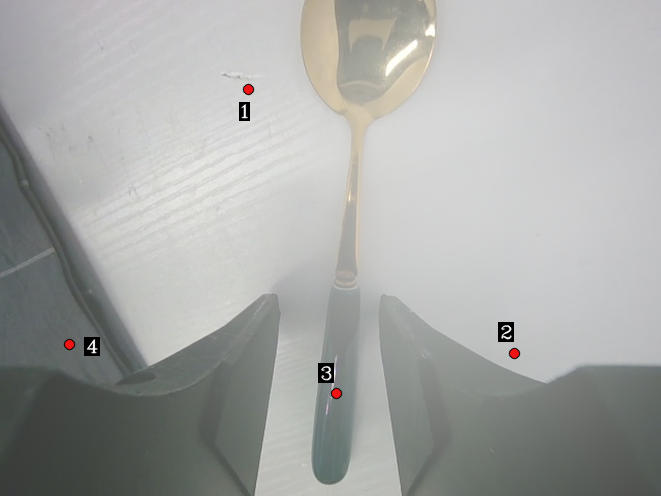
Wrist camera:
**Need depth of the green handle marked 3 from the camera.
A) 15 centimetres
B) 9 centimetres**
A)

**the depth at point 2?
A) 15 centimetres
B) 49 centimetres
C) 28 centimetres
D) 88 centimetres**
A)

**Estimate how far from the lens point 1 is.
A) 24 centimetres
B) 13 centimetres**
B)

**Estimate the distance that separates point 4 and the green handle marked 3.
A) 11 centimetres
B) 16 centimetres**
A)

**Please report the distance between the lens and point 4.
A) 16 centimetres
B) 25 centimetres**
A)

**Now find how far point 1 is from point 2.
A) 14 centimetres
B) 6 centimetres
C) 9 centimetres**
A)

